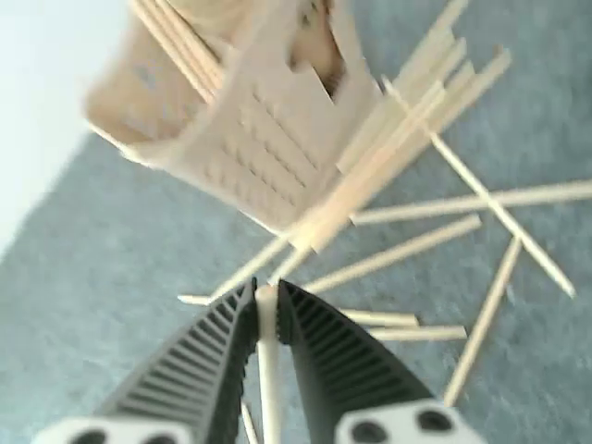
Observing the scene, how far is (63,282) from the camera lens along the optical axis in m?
0.414

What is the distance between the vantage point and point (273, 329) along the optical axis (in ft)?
0.416

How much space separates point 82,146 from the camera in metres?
0.448

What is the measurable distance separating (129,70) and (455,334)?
251mm

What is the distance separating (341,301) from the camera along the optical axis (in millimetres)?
305

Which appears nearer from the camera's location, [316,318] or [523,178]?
[316,318]

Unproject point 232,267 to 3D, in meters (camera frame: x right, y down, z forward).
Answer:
(-0.051, 0.037, 0.345)

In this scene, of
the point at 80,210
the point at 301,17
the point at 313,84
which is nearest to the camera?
the point at 301,17

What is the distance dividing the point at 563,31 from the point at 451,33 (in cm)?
7.3

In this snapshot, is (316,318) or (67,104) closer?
(316,318)

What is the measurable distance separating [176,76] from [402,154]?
0.541 feet

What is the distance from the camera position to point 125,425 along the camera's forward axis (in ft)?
0.240

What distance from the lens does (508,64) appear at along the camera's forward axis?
0.970ft

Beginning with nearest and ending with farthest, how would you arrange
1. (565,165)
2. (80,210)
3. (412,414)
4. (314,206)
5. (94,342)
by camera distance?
(412,414) → (565,165) → (314,206) → (94,342) → (80,210)

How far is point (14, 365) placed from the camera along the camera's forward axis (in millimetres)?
414

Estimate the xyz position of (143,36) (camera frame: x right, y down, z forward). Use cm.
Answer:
(-7.9, -9.8, 22.1)

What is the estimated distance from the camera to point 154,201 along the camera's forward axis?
393mm

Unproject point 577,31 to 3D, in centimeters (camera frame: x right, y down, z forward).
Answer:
(19.3, -13.0, 28.2)

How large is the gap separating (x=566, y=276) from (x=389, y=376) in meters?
0.224

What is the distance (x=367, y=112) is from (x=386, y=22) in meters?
0.081

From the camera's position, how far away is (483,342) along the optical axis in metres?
0.266

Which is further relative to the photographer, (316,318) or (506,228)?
(506,228)

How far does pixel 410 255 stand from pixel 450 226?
1.32 inches
